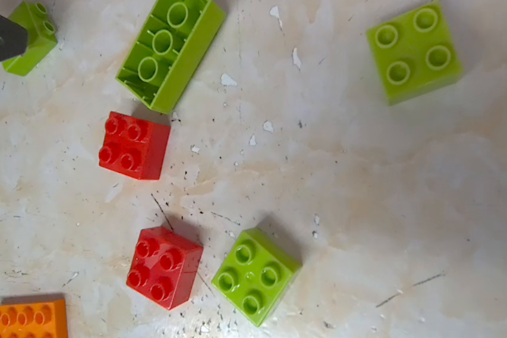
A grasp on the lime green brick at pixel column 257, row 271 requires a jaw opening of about 3.2 centimeters.
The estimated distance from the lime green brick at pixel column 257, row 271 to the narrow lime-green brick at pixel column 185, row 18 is 13.7 centimeters.
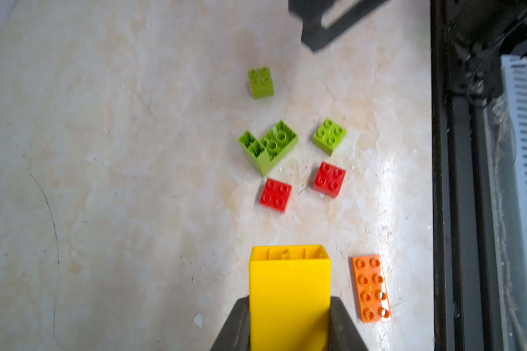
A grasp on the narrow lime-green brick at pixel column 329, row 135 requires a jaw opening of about 3.2 centimeters.
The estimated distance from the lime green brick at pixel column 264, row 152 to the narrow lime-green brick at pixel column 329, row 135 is 9.4 centimeters.
